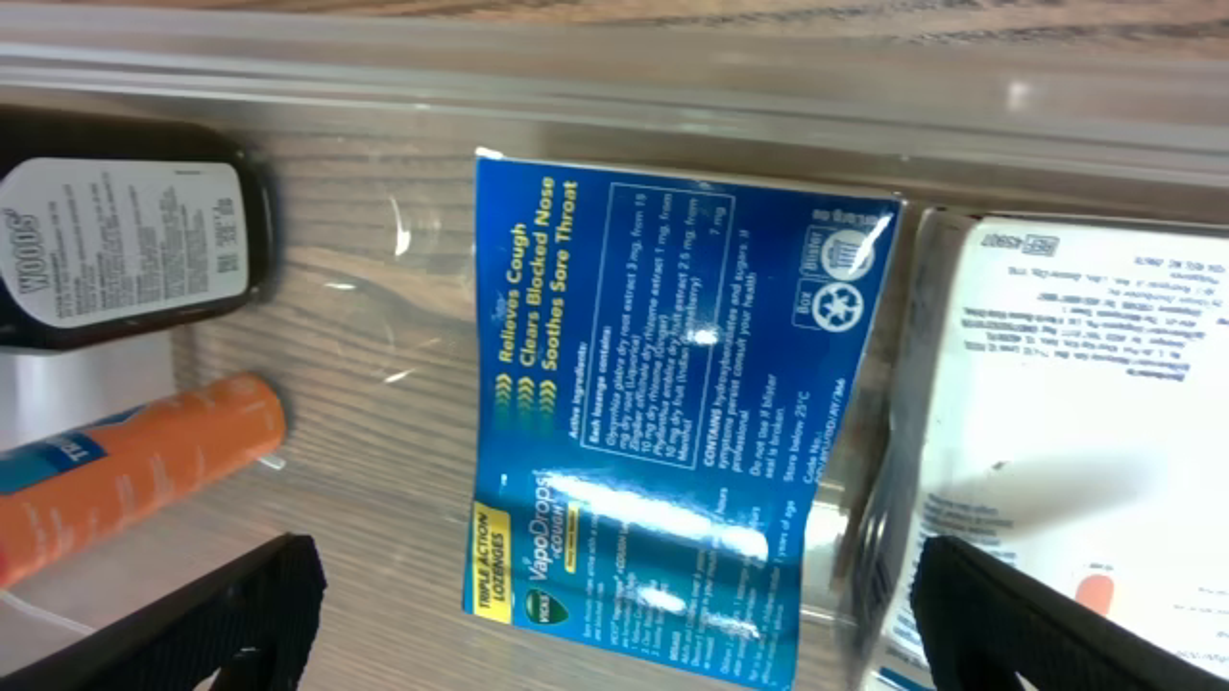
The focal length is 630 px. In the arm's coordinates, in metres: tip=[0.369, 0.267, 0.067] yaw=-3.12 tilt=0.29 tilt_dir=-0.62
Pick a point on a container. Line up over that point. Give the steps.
Container: pixel (360, 102)
Spot straight below the gripper: (650, 469)
Error right in the image ≈ -0.088 m
Error up in the image ≈ 0.078 m
Image right, in the arm's axes = (cos(yaw), sin(yaw)) = (cos(-3.12), sin(-3.12)) = (-1.000, -0.022)
Image up, in the arm's axes = (-sin(yaw), cos(yaw)) = (0.022, -1.000)
Move = error right × image right + error up × image up = -0.088 × (-1.000, -0.022) + 0.078 × (0.022, -1.000) = (0.090, -0.076) m
New position = tip + move = (0.369, 0.267) + (0.090, -0.076) = (0.459, 0.191) m
Distance to move = √(0.090² + (-0.076)²) = 0.118 m
Lined up before the move (within 0.02 m)? 0.118 ≥ 0.02, so no
